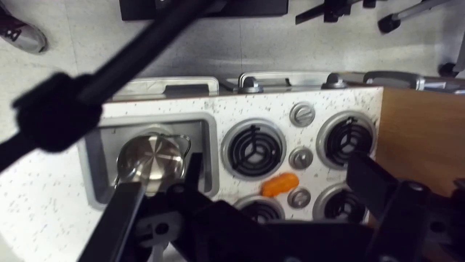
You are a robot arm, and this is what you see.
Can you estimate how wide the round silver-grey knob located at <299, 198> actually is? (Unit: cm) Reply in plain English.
Measured across, the round silver-grey knob located at <299, 198> comes to 5.2 cm.
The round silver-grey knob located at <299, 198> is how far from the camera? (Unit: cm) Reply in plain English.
Looking through the camera, the round silver-grey knob located at <299, 198> is about 58.1 cm away.
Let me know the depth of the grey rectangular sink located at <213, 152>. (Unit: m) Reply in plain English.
In camera coordinates, the grey rectangular sink located at <213, 152> has a depth of 0.526 m.
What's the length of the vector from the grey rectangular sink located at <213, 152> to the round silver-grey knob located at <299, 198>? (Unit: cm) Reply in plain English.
In the real scene, the grey rectangular sink located at <213, 152> and the round silver-grey knob located at <299, 198> are separated by 21.8 cm, point to point.
